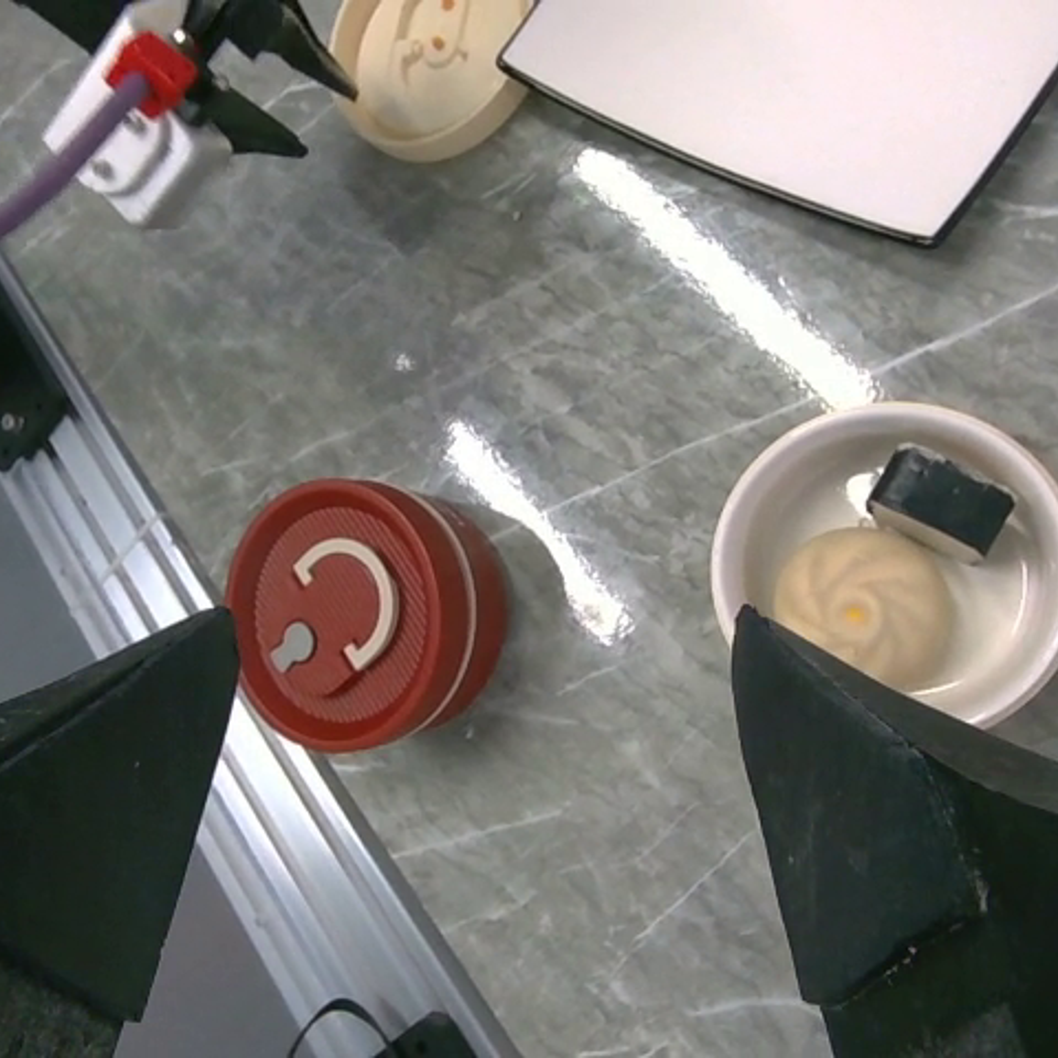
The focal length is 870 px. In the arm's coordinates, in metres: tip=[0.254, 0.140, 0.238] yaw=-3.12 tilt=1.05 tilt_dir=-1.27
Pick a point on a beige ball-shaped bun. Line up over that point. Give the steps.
Beige ball-shaped bun: at (858, 600)
Spot straight below the gripper: (747, 625)
Offset right in the image ~ 0.047 m
Offset up in the image ~ 0.008 m
Image right, in the arm's axes = (cos(yaw), sin(yaw)) = (cos(-3.12), sin(-3.12)) = (-1.000, -0.022)
Image up, in the arm's axes = (-sin(yaw), cos(yaw)) = (0.022, -1.000)
Move = offset right * image right + offset up * image up = 0.047 * (-1.000, -0.022) + 0.008 * (0.022, -1.000) = (-0.047, -0.009) m
Goal = tip + move = (0.254, 0.140) + (-0.047, -0.009) = (0.207, 0.131) m
Distance to move = sqrt((-0.047)**2 + (-0.009)**2) = 0.048 m
Lined up to begin with (within 0.02 m)? 0.048 >= 0.02, so no
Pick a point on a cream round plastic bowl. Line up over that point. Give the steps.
Cream round plastic bowl: at (1023, 640)
Spot straight below the gripper: (747, 625)
Offset right in the image ~ 0.096 m
Offset up in the image ~ -0.005 m
Image right, in the arm's axes = (cos(yaw), sin(yaw)) = (cos(-3.12), sin(-3.12)) = (-1.000, -0.022)
Image up, in the arm's axes = (-sin(yaw), cos(yaw)) = (0.022, -1.000)
Move = offset right * image right + offset up * image up = 0.096 * (-1.000, -0.022) + (-0.005) * (0.022, -1.000) = (-0.096, 0.003) m
Goal = tip + move = (0.254, 0.140) + (-0.096, 0.003) = (0.158, 0.143) m
Distance to move = sqrt((-0.096)**2 + 0.003**2) = 0.096 m
Lined up to begin with (within 0.02 m)? 0.096 >= 0.02, so no
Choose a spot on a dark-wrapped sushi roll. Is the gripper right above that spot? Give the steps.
Dark-wrapped sushi roll: at (940, 497)
Spot straight below the gripper: (747, 625)
Offset right in the image ~ 0.074 m
Offset up in the image ~ 0.040 m
Image right, in the arm's axes = (cos(yaw), sin(yaw)) = (cos(-3.12), sin(-3.12)) = (-1.000, -0.022)
Image up, in the arm's axes = (-sin(yaw), cos(yaw)) = (0.022, -1.000)
Move = offset right * image right + offset up * image up = 0.074 * (-1.000, -0.022) + 0.040 * (0.022, -1.000) = (-0.073, -0.042) m
Goal = tip + move = (0.254, 0.140) + (-0.073, -0.042) = (0.181, 0.098) m
Distance to move = sqrt((-0.073)**2 + (-0.042)**2) = 0.084 m
Lined up (within 0.02 m)? 0.084 >= 0.02, so no
